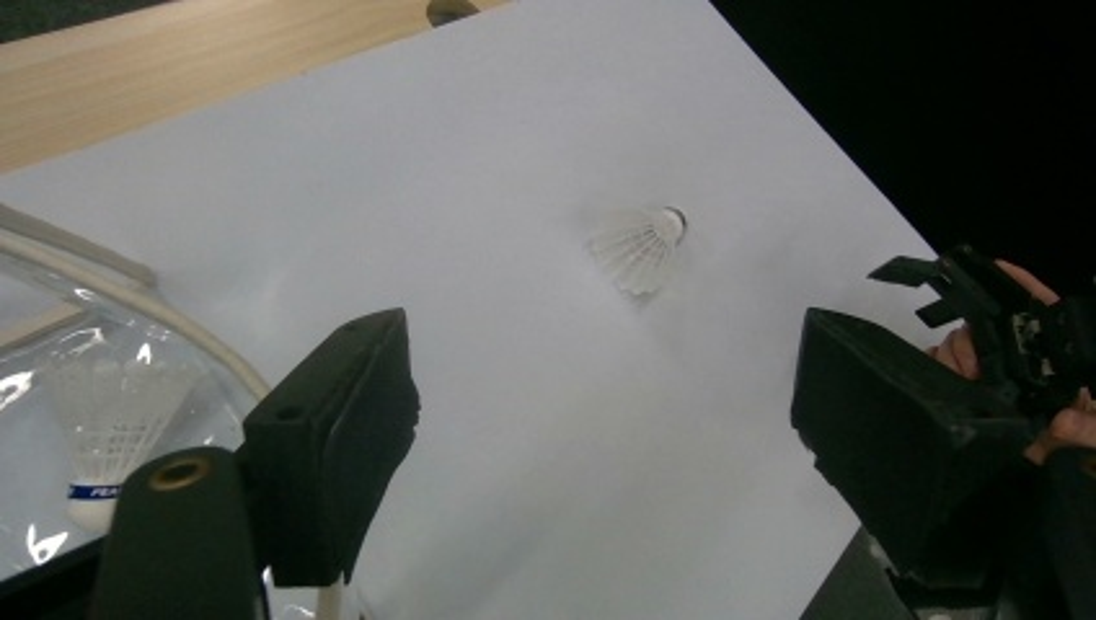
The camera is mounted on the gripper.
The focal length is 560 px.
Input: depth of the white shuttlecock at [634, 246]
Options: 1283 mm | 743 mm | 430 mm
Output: 430 mm
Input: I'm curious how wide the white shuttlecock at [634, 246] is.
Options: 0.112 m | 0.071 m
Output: 0.071 m
